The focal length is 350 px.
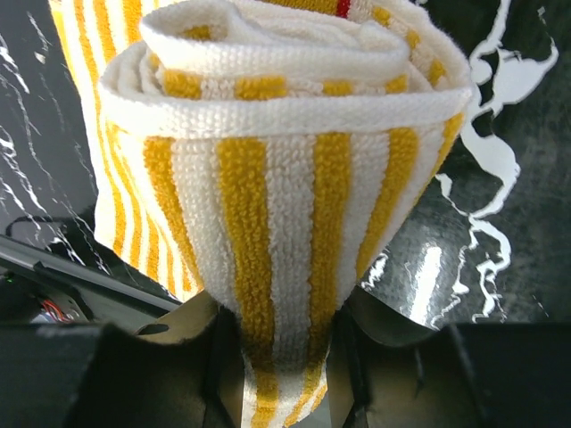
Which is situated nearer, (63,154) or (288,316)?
(288,316)

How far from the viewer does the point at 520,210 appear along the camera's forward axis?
0.134 meters

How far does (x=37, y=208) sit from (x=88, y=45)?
222 mm

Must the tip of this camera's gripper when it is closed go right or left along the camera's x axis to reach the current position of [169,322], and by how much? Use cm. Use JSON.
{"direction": "left", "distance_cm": 2.6}

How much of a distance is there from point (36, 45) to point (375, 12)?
195 millimetres

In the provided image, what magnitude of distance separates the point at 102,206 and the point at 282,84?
0.188 m

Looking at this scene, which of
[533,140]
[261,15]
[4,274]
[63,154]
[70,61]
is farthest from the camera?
[4,274]

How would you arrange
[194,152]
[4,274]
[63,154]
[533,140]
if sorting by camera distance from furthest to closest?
[4,274] → [63,154] → [533,140] → [194,152]

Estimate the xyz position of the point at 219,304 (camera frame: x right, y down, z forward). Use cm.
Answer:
(-1.8, 2.2, 9.0)

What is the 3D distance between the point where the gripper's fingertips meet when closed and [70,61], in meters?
0.139

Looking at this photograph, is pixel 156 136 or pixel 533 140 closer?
pixel 156 136

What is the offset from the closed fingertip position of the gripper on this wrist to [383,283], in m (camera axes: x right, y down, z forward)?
(0.052, 0.016, 0.038)

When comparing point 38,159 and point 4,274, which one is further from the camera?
point 4,274

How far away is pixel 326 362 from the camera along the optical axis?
10.1cm

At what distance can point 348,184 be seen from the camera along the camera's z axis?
66 mm

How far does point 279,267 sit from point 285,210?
15 millimetres

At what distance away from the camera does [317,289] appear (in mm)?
84

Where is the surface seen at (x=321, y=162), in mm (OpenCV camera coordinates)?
(6, -10, 62)

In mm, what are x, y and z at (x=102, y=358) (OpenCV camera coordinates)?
(-18, 13, 33)

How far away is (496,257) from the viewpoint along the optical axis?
150 mm

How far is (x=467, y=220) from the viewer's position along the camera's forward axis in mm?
145

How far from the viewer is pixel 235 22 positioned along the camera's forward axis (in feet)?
0.245

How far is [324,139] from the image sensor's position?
6.1 cm

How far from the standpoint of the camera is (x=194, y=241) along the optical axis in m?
0.074

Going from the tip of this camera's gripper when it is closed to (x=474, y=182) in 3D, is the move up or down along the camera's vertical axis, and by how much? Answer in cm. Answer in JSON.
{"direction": "up", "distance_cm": 3.3}

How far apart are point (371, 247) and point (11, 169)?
0.329 metres
